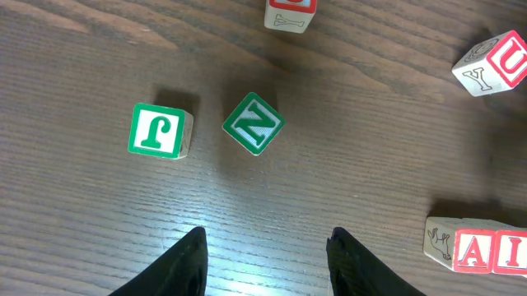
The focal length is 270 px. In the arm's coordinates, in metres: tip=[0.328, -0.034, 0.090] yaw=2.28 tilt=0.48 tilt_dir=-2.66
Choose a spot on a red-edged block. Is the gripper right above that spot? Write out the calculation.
Red-edged block: pixel (511, 238)
Where the gripper would land: (247, 196)
Error right in the picture ≈ 0.179 m
Error up in the picture ≈ -0.026 m
Picture right, in the arm's axes = (cos(yaw), sin(yaw)) = (cos(2.28), sin(2.28)) = (-0.651, 0.759)
Picture up, in the arm's axes = (-sin(yaw), cos(yaw)) = (-0.759, -0.651)
Move = error right * picture right + error up * picture up = 0.179 * (-0.651, 0.759) + (-0.026) * (-0.759, -0.651) = (-0.097, 0.153) m
New position = tip + move = (0.328, -0.034) + (-0.097, 0.153) = (0.231, 0.119) m
Length of the move = sqrt((-0.097)^2 + 0.153^2) = 0.181 m
Lined up (within 0.02 m)? 0.181 >= 0.02, so no
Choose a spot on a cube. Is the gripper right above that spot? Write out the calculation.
Cube: pixel (290, 13)
Where the gripper would land: (247, 196)
Error right in the picture ≈ 0.023 m
Error up in the picture ≈ 0.120 m
Picture right, in the arm's axes = (cos(yaw), sin(yaw)) = (cos(2.28), sin(2.28)) = (-0.651, 0.759)
Picture up, in the arm's axes = (-sin(yaw), cos(yaw)) = (-0.759, -0.651)
Move = error right * picture right + error up * picture up = 0.023 * (-0.651, 0.759) + 0.120 * (-0.759, -0.651) = (-0.106, -0.061) m
New position = tip + move = (0.328, -0.034) + (-0.106, -0.061) = (0.222, -0.095) m
Length of the move = sqrt((-0.106)^2 + (-0.061)^2) = 0.122 m
Lined up (within 0.02 m)? 0.122 >= 0.02, so no
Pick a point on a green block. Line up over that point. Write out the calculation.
Green block: pixel (255, 122)
Where the gripper would land: (247, 196)
Error right in the picture ≈ 0.002 m
Error up in the picture ≈ 0.050 m
Picture right, in the arm's axes = (cos(yaw), sin(yaw)) = (cos(2.28), sin(2.28)) = (-0.651, 0.759)
Picture up, in the arm's axes = (-sin(yaw), cos(yaw)) = (-0.759, -0.651)
Move = error right * picture right + error up * picture up = 0.002 * (-0.651, 0.759) + 0.050 * (-0.759, -0.651) = (-0.039, -0.031) m
New position = tip + move = (0.328, -0.034) + (-0.039, -0.031) = (0.289, -0.065) m
Length of the move = sqrt((-0.039)^2 + (-0.031)^2) = 0.050 m
Already lined up (within 0.02 m)? 0.050 >= 0.02, so no
